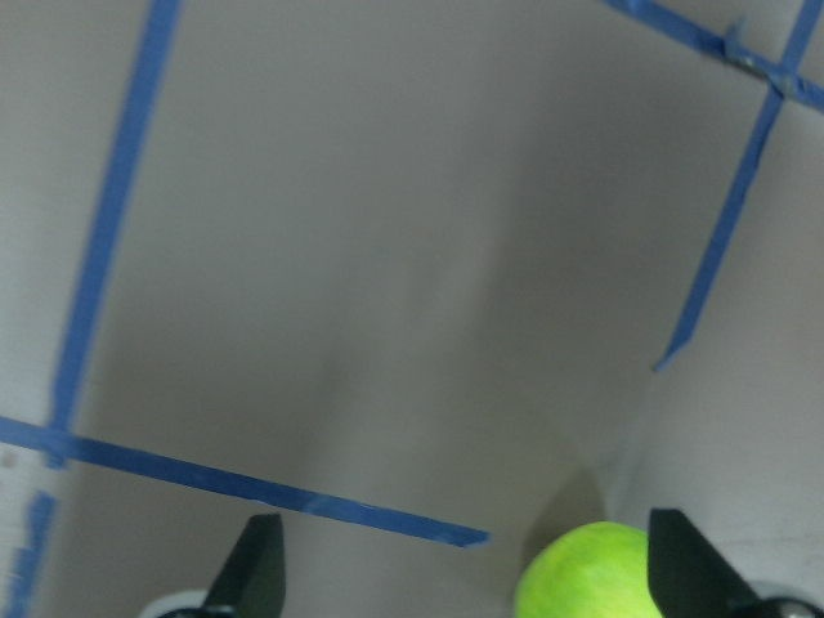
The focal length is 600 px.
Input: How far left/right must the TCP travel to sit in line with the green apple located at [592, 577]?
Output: Right 2.5 inches.
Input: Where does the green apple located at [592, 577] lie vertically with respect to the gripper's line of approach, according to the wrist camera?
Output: Down 2.7 inches.
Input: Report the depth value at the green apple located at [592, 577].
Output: 10.1 inches.
